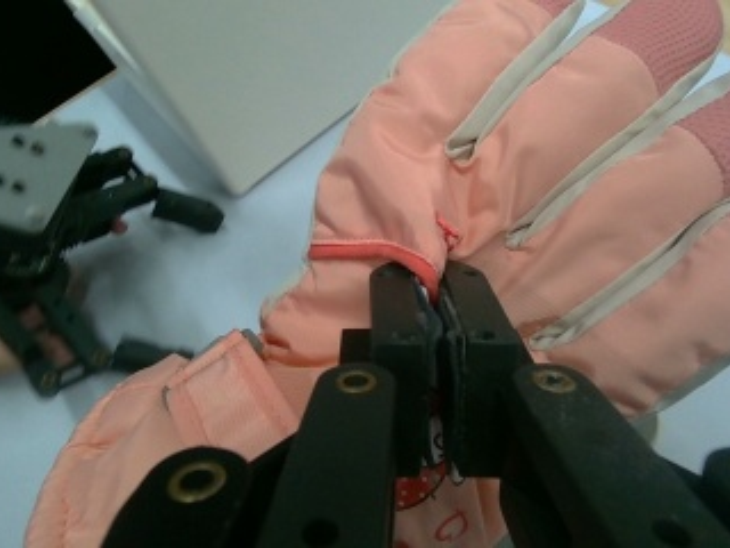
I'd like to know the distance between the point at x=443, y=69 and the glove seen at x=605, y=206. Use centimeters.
Approximately 4.2 centimeters.

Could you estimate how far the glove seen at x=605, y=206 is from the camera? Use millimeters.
About 95 millimeters.

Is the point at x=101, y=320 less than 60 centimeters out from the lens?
yes

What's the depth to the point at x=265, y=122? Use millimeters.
Roughly 307 millimeters from the viewpoint.

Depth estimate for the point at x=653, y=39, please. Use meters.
Roughly 0.093 meters from the viewpoint.

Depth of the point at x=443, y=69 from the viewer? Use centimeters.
Around 10.0 centimeters.

